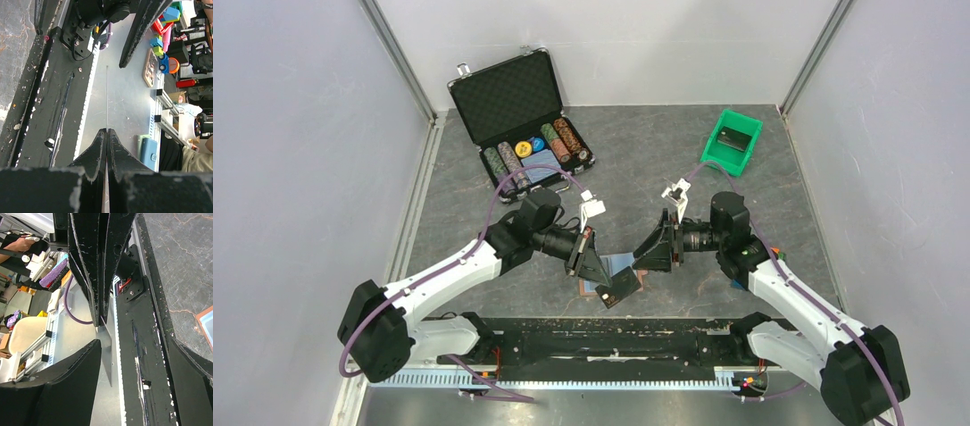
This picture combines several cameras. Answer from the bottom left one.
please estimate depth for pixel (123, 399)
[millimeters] Approximately 397 mm.
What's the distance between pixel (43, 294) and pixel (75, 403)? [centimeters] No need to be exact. Best guess: 417 cm.
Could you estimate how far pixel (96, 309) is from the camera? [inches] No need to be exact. Around 7 in.
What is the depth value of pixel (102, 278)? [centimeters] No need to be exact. Estimated at 18 cm.
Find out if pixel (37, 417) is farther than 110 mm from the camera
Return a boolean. false
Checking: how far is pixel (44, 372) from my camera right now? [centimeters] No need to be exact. Around 9 cm.
